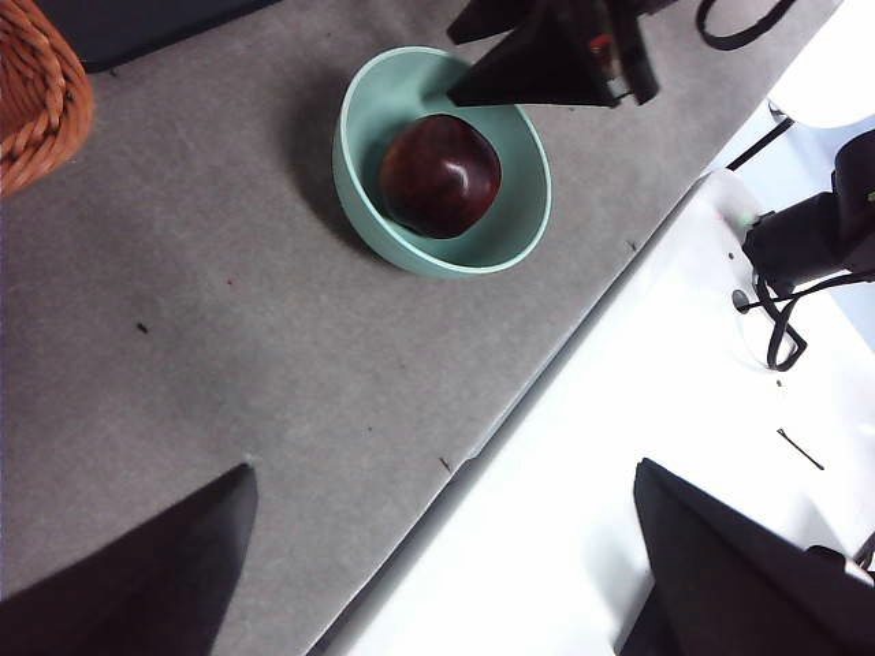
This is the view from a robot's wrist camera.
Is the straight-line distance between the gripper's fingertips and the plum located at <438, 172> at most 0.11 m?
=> no
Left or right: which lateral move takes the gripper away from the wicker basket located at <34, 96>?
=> right
